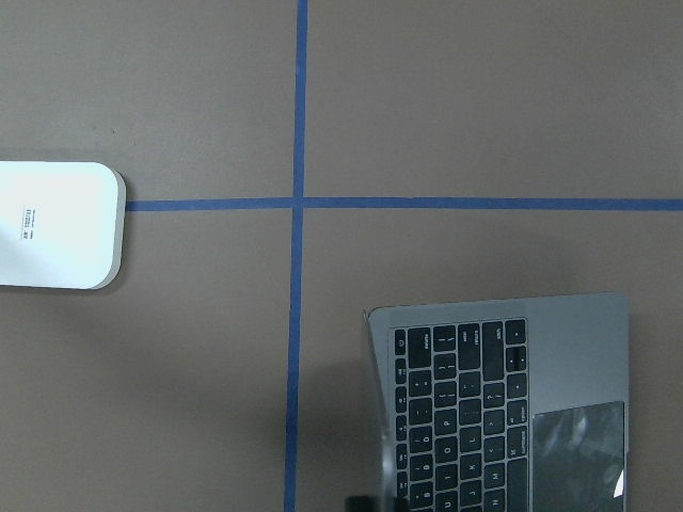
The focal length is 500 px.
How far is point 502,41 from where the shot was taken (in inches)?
17.59

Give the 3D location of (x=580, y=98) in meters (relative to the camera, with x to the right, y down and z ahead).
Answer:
(0.210, -0.140, 0.434)

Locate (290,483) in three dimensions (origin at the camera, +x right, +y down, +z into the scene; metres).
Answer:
(-0.045, 0.199, 0.435)

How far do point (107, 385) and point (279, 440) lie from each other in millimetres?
171

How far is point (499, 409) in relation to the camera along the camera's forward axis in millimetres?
347

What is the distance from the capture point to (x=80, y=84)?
0.493 meters

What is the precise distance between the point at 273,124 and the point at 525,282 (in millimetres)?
269

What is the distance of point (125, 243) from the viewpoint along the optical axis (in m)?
0.473

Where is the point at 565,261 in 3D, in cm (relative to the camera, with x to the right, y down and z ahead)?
(19.1, 0.3, 42.4)

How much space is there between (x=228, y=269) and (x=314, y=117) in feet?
0.531

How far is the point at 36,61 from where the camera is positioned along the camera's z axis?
50.1 cm

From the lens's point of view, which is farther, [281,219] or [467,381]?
[281,219]

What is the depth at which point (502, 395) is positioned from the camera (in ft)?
1.142

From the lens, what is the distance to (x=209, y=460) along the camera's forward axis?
0.446 m

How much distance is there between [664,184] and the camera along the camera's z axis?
419 mm

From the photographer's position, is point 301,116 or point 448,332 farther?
point 301,116

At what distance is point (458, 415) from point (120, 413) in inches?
12.32

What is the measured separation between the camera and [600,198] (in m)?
0.425

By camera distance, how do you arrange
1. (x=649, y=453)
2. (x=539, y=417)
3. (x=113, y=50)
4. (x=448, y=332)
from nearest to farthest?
(x=448, y=332), (x=539, y=417), (x=649, y=453), (x=113, y=50)

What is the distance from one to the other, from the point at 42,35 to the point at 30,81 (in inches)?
1.94

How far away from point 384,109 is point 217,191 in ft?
0.570

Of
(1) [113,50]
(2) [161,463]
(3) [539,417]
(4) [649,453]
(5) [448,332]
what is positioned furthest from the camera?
(1) [113,50]
